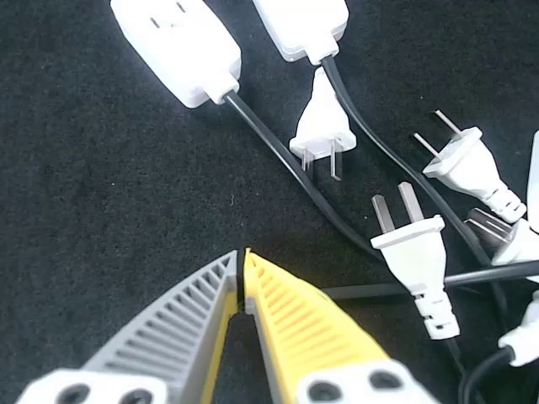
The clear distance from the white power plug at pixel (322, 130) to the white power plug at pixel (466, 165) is 2.8 cm.
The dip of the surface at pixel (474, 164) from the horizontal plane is 9°.
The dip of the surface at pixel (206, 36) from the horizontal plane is 2°.
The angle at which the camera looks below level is 79°.
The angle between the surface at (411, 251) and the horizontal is 31°.
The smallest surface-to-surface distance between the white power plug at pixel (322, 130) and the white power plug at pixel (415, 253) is 1.4 cm.
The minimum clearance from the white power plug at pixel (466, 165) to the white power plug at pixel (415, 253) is 1.5 cm.
